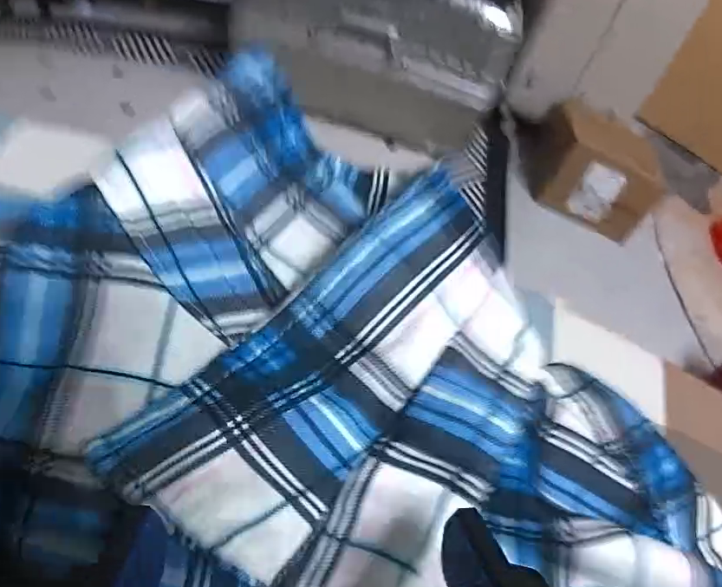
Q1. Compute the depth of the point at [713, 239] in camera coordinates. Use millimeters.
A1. 1143 millimeters

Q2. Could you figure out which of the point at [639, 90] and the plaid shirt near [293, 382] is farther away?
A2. The point at [639, 90]

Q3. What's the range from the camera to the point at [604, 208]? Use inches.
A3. 36.4 inches

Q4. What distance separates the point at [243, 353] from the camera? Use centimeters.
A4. 14.0 centimeters

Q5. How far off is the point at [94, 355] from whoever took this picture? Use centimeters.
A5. 13.3 centimeters

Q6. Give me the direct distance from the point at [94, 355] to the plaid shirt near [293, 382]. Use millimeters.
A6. 56 millimeters

